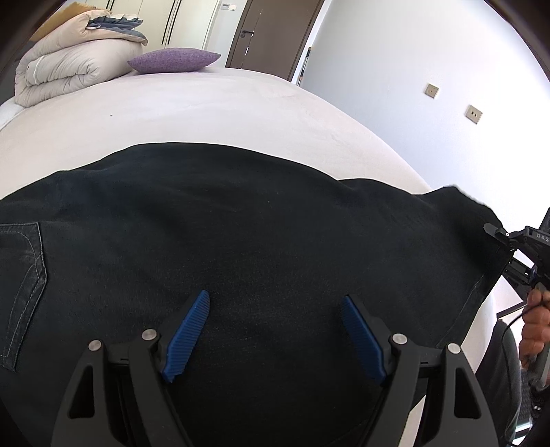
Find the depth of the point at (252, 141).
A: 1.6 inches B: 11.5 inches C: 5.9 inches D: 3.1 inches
B
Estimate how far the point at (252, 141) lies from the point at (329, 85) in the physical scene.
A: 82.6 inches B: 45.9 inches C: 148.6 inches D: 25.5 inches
A
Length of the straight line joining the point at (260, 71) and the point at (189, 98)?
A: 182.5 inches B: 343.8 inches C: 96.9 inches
C
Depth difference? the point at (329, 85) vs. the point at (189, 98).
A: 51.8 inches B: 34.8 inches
A
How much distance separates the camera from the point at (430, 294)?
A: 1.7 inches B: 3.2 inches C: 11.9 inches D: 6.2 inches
D
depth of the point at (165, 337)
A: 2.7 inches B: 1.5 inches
A
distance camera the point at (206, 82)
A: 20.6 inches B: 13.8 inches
A
